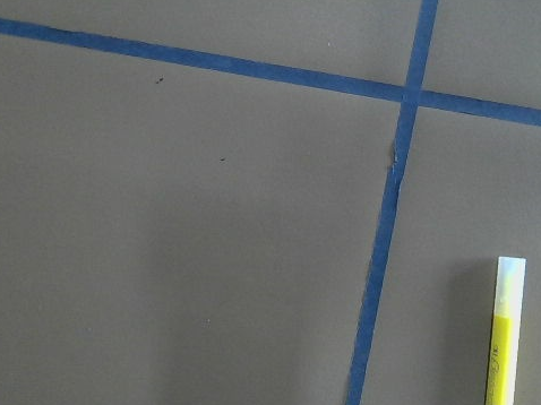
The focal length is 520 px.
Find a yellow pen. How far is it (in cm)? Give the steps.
Position in the image: (500, 370)
Edge pixels: (487, 367), (514, 369)
Apparent size = √((514 − 487)² + (369 − 367)²) = 27 px
True size ≈ 1.6 cm
Distance from the camera = focal length × true size ÷ apparent size = 520 × 1.6 ÷ 27 = 30.8 cm
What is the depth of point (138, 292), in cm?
33.8
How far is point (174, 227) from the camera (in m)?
0.336
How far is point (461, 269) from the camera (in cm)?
32.6
